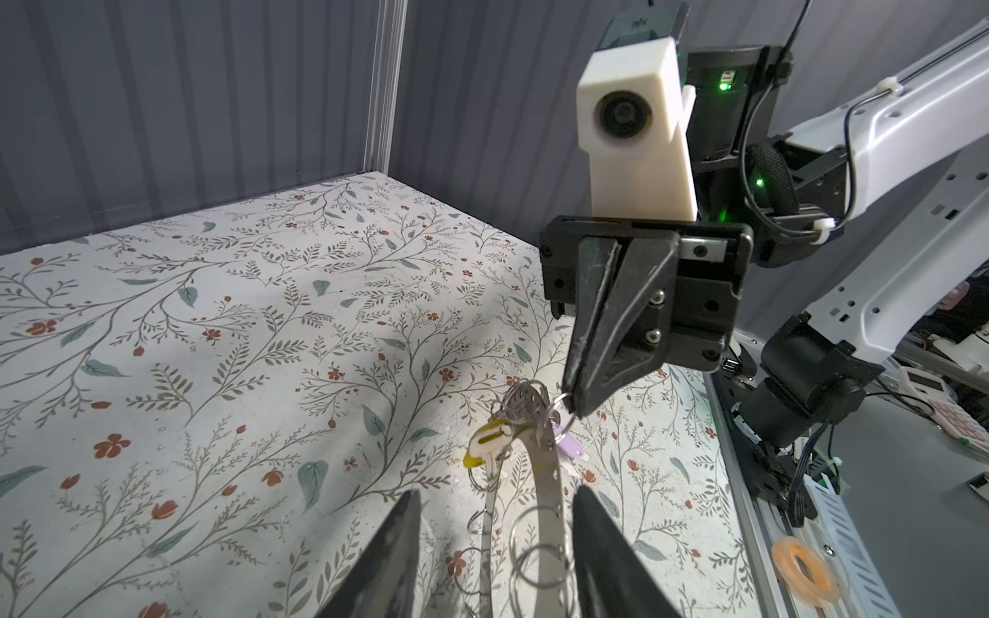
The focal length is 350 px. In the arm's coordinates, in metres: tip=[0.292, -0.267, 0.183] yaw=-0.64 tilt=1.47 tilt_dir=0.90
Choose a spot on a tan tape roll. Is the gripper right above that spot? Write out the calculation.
Tan tape roll: pixel (801, 567)
Where the gripper would land: below the image
Offset right in the image: about 0.332 m
Offset up in the image: about 0.087 m
Image right, in the arm's axes = (cos(yaw), sin(yaw)) = (cos(-0.64), sin(-0.64)) = (0.802, -0.597)
Image up, in the arm's axes = (-sin(yaw), cos(yaw)) = (0.597, 0.802)
Move = offset right * image right + offset up * image up = 0.332 * (0.802, -0.597) + 0.087 * (0.597, 0.802) = (0.318, -0.128) m
Goal = tip + move = (0.292, -0.267) + (0.318, -0.128) = (0.610, -0.395) m
Distance to move = sqrt(0.318^2 + (-0.128)^2) = 0.343 m
Lined up (within 0.02 m)? 0.343 >= 0.02, so no
